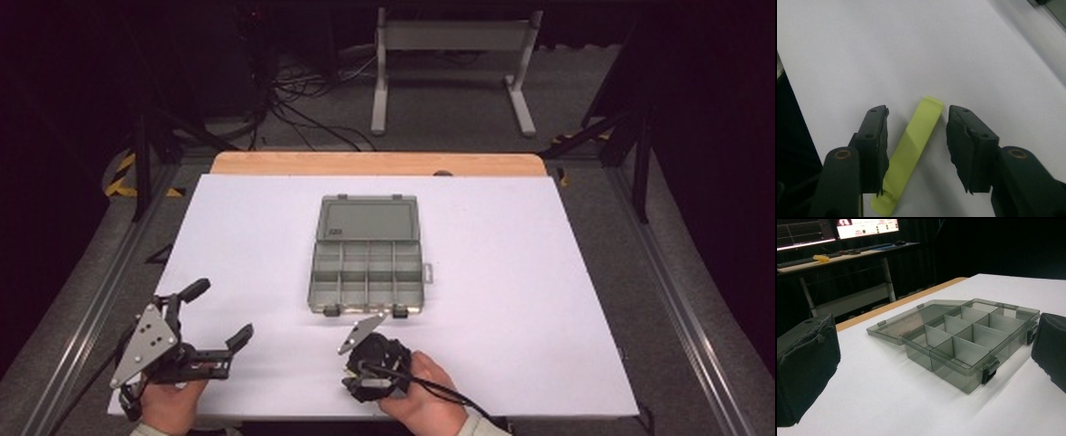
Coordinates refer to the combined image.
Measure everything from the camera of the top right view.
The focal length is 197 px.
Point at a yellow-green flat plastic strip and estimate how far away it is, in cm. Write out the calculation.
Location: (913, 145)
Edges: (895, 150), (917, 161)
Apparent span = √((917 - 895)² + (161 - 150)²) = 25 px
Real span ≈ 1.2 cm
Distance = focal length × real span / apparent span = 197 × 1.2 / 25 = 9.5 cm
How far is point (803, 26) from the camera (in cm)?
13.7
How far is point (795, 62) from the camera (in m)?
0.132
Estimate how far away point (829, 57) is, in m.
0.130
